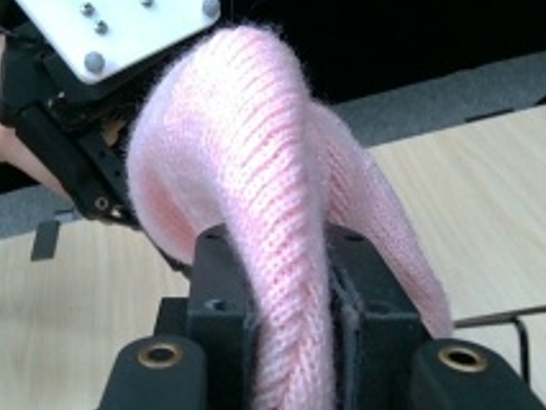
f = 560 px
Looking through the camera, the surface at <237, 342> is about 8 centimeters away.
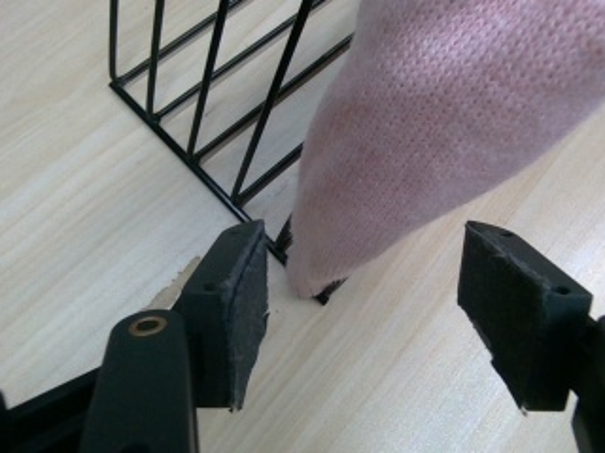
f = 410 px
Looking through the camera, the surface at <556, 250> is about 20 centimeters away.
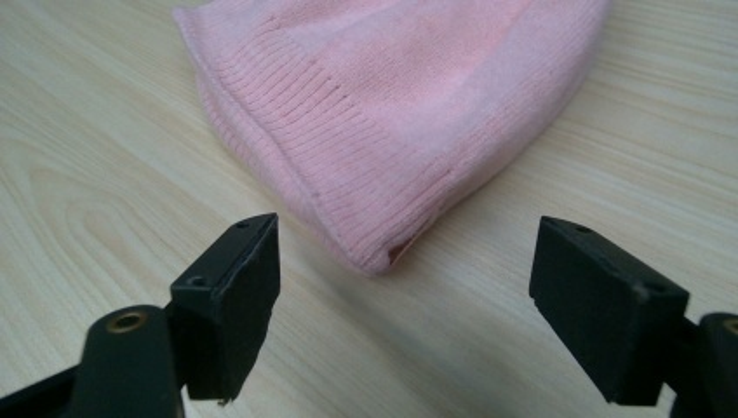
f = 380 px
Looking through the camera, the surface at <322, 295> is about 14 centimeters away.
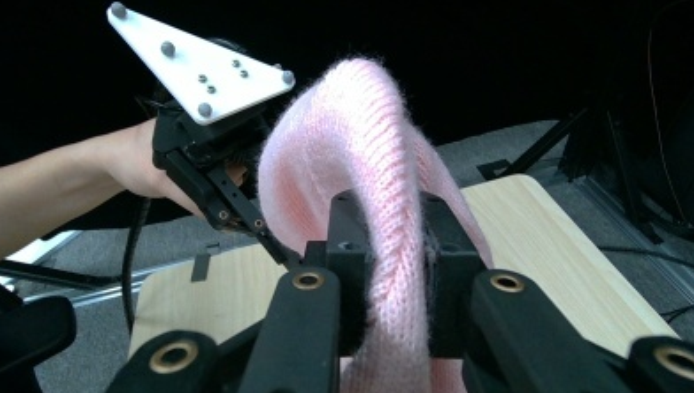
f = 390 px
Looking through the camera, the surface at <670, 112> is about 116 centimeters away.
